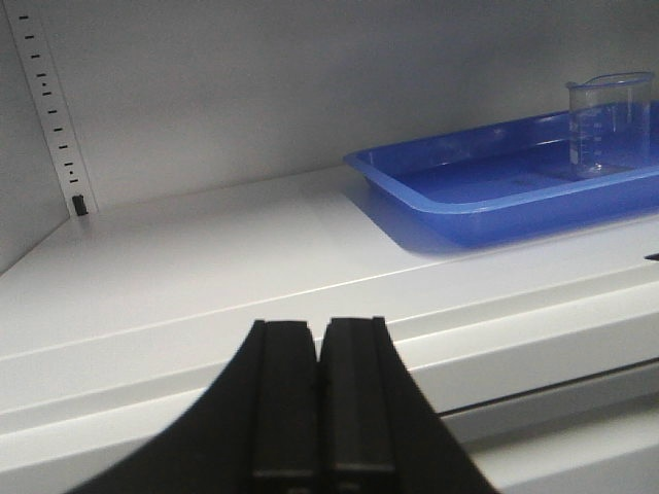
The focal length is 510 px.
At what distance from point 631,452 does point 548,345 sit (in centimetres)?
7.4

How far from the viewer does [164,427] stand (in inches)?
8.08

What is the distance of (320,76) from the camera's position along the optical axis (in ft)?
1.969

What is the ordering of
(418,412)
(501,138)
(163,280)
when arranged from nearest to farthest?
(418,412), (163,280), (501,138)

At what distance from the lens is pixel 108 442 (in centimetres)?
19.9

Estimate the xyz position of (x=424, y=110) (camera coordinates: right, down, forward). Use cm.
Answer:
(13.3, -14.1, 63.2)

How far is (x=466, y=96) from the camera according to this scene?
2.088ft

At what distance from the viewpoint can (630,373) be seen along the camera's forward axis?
0.758ft

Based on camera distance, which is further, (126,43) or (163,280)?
(126,43)

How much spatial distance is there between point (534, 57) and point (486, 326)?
517 millimetres

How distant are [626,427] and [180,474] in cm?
24.6

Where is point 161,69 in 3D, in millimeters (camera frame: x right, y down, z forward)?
(-174, -172, 568)

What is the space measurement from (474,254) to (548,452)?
107mm

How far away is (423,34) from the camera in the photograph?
60.8 cm

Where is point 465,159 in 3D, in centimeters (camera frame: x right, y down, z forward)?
(15.1, -6.6, 51.9)

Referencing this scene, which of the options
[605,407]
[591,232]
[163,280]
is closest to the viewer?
[605,407]

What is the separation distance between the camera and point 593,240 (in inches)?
11.38

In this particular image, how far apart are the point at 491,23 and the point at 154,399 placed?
582 mm

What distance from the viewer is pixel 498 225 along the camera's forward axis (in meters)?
0.291

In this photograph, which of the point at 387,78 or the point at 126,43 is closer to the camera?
the point at 126,43

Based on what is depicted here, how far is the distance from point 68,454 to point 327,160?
1.558 ft

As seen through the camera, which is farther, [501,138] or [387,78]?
[387,78]

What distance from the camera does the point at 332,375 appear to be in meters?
0.091
